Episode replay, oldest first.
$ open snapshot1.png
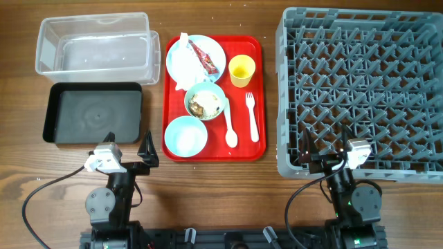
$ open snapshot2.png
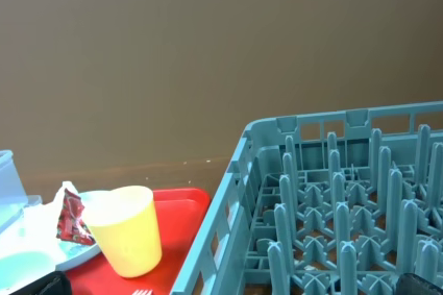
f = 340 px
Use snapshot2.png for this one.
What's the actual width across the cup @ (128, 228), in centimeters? 6.8 cm
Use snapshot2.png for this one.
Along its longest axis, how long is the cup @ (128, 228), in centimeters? 10.1 cm
